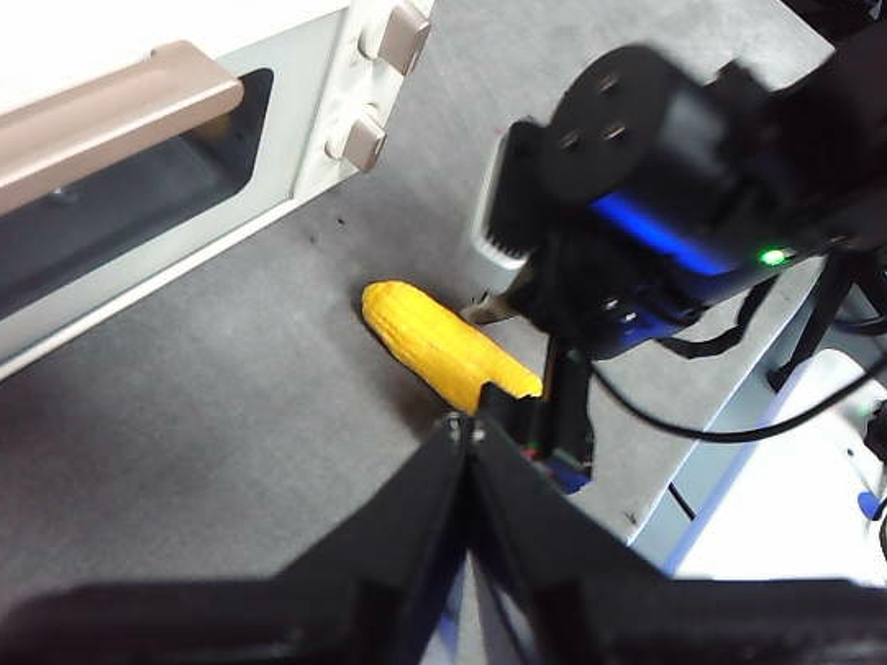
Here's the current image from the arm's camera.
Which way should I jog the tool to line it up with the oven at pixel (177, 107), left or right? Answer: Left, judging by the image.
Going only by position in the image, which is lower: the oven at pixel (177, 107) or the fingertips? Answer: In the image, the fingertips appear lower than the oven at pixel (177, 107).
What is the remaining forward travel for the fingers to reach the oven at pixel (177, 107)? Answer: Still 12.5 cm.
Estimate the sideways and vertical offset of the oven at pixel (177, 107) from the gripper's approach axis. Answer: Move the gripper 8.8 cm left and 4.3 cm up.
